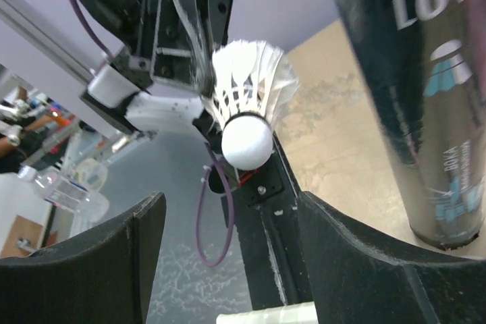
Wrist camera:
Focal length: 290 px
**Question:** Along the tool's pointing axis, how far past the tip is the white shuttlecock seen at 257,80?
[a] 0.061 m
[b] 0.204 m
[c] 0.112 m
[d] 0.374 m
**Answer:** a

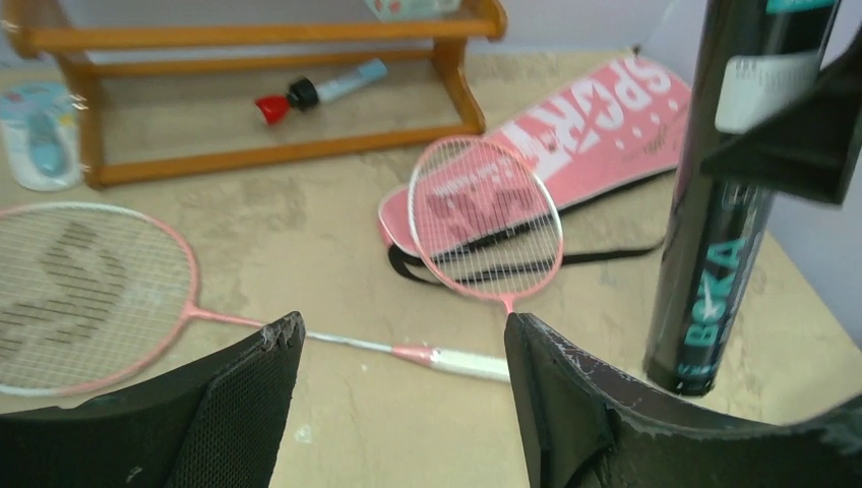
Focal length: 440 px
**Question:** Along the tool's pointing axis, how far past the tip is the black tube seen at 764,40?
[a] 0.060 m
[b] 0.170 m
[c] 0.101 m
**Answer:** b

